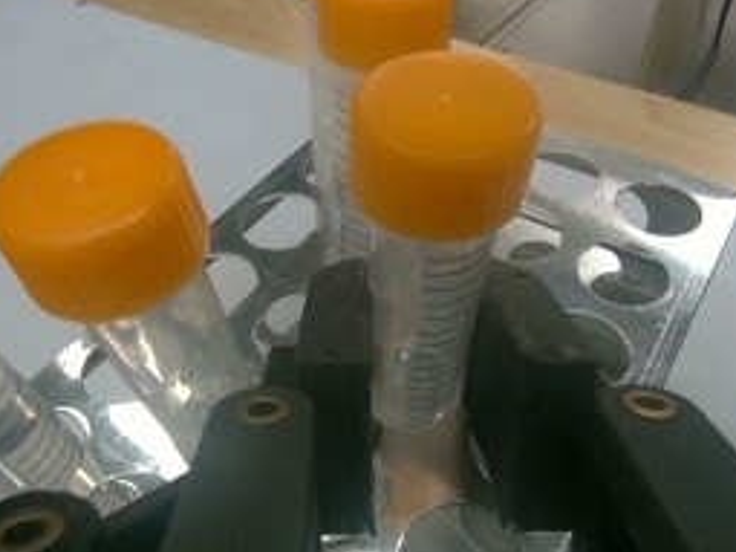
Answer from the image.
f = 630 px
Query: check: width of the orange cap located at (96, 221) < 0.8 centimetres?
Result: No.
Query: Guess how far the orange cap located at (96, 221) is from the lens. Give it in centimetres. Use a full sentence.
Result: The estimated depth of the orange cap located at (96, 221) from the camera is 5.9 centimetres.
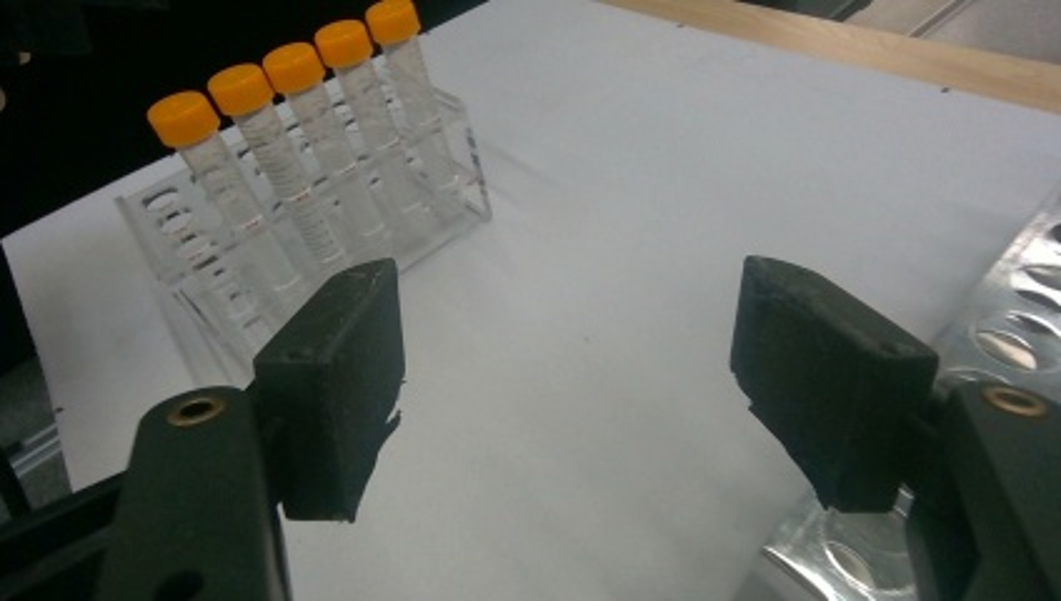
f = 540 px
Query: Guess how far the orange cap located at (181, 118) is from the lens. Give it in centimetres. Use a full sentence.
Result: The estimated depth of the orange cap located at (181, 118) from the camera is 19.2 centimetres.
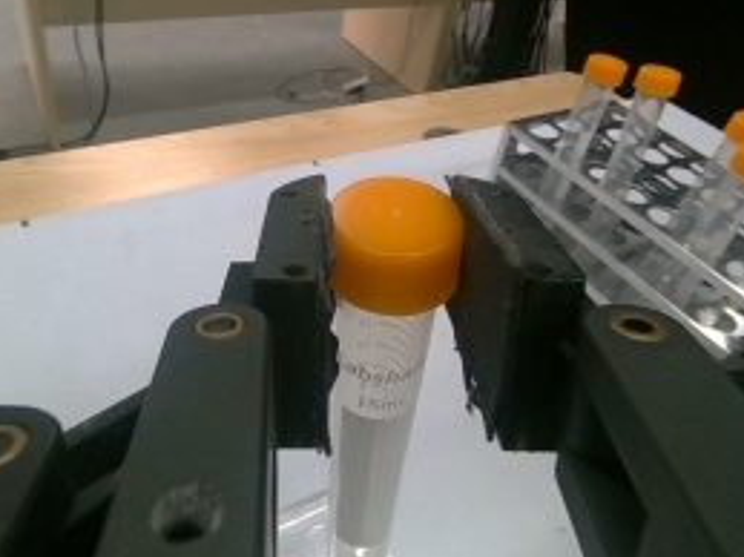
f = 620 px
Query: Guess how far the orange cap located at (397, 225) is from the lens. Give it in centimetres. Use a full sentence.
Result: The estimated depth of the orange cap located at (397, 225) from the camera is 8.6 centimetres.
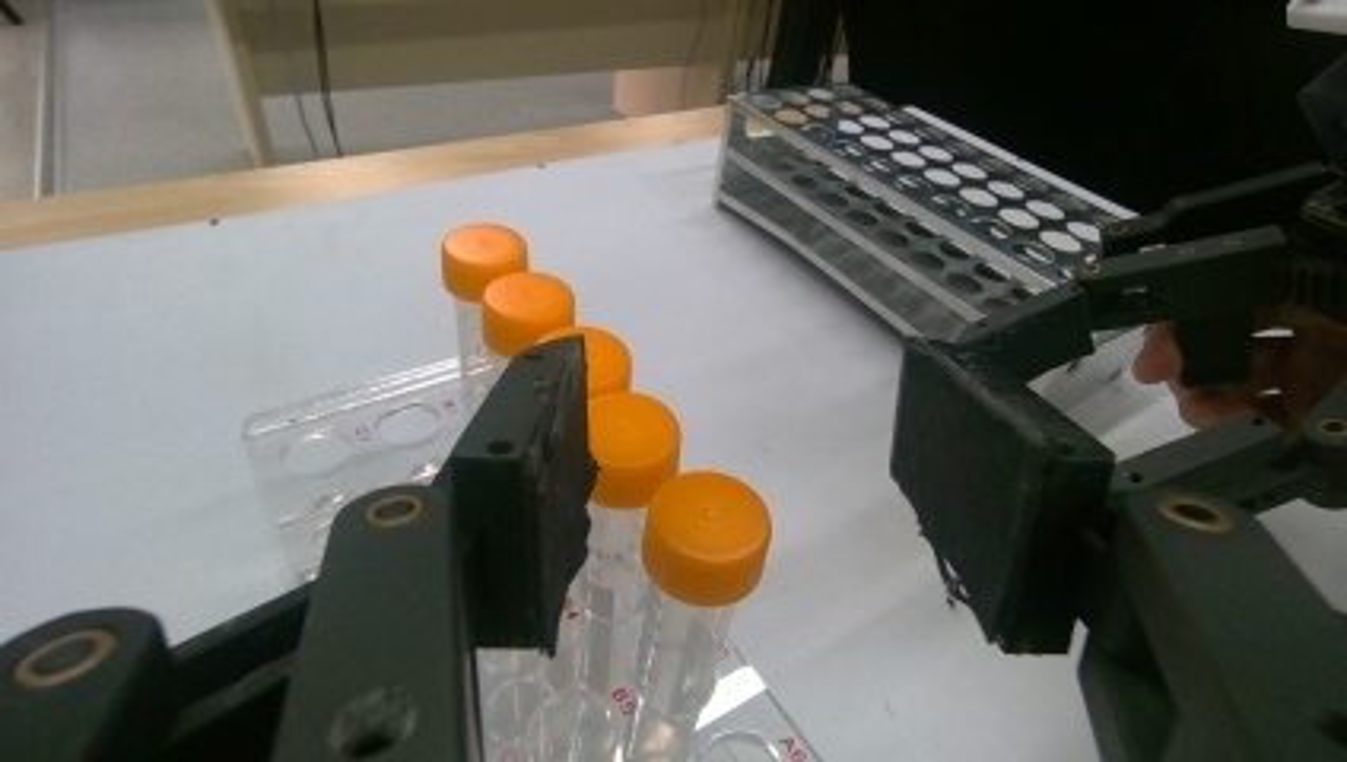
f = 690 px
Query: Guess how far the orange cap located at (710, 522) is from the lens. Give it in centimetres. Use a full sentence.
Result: The estimated depth of the orange cap located at (710, 522) from the camera is 11.1 centimetres.
